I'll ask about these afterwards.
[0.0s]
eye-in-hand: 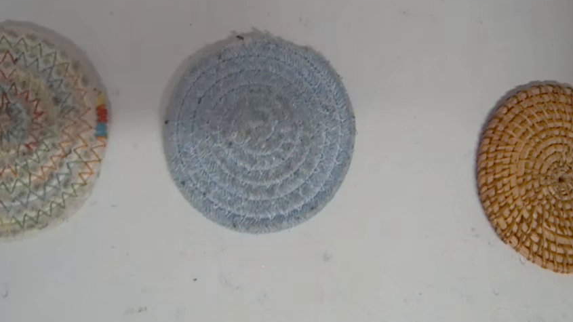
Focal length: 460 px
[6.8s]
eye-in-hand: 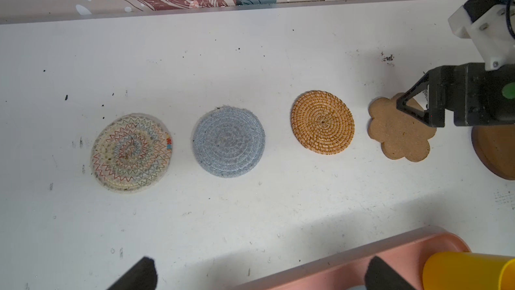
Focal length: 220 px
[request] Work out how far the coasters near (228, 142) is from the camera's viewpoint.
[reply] approx. 12.8 inches
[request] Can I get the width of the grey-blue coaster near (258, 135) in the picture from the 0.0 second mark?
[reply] approx. 4.3 inches
